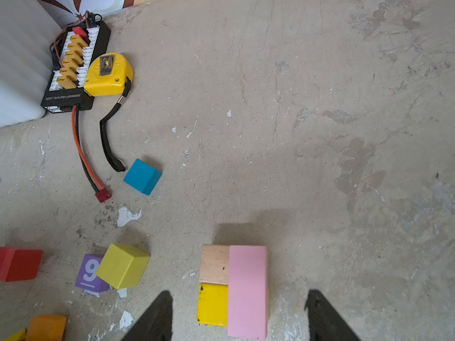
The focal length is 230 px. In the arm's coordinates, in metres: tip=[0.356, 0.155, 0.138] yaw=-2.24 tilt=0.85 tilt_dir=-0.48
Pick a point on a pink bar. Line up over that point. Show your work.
Pink bar: pixel (247, 289)
Where the gripper would land: (258, 287)
Error right in the image ~ -0.008 m
Error up in the image ~ -0.001 m
Image right, in the arm's axes = (cos(yaw), sin(yaw)) = (cos(-2.24), sin(-2.24)) = (-0.620, -0.784)
Image up, in the arm's axes = (-sin(yaw), cos(yaw)) = (0.784, -0.620)
Move = error right * image right + error up * image up = -0.008 * (-0.620, -0.784) + (-0.001) * (0.784, -0.620) = (0.004, 0.007) m
New position = tip + move = (0.356, 0.155) + (0.004, 0.007) = (0.360, 0.162) m
Length of the move = sqrt(0.004**2 + 0.007**2) = 0.008 m
Lined up already (within 0.02 m)? 0.008 < 0.02, so yes
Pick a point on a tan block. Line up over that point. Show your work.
Tan block: pixel (214, 264)
Where the gripper would land: (258, 287)
Error right in the image ~ -0.039 m
Error up in the image ~ 0.017 m
Image right, in the arm's axes = (cos(yaw), sin(yaw)) = (cos(-2.24), sin(-2.24)) = (-0.620, -0.784)
Image up, in the arm's axes = (-sin(yaw), cos(yaw)) = (0.784, -0.620)
Move = error right * image right + error up * image up = -0.039 * (-0.620, -0.784) + 0.017 * (0.784, -0.620) = (0.038, 0.020) m
New position = tip + move = (0.356, 0.155) + (0.038, 0.020) = (0.394, 0.175) m
Length of the move = sqrt(0.038**2 + 0.020**2) = 0.043 m
Lined up already (within 0.02 m)? 0.043 >= 0.02, so no
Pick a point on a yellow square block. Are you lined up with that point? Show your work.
Yellow square block: pixel (212, 304)
Where the gripper would land: (258, 287)
Error right in the image ~ -0.040 m
Error up in the image ~ -0.012 m
Image right, in the arm's axes = (cos(yaw), sin(yaw)) = (cos(-2.24), sin(-2.24)) = (-0.620, -0.784)
Image up, in the arm's axes = (-sin(yaw), cos(yaw)) = (0.784, -0.620)
Move = error right * image right + error up * image up = -0.040 * (-0.620, -0.784) + (-0.012) * (0.784, -0.620) = (0.015, 0.039) m
New position = tip + move = (0.356, 0.155) + (0.015, 0.039) = (0.371, 0.194) m
Length of the move = sqrt(0.015**2 + 0.039**2) = 0.042 m
Lined up (within 0.02 m)? 0.042 >= 0.02, so no
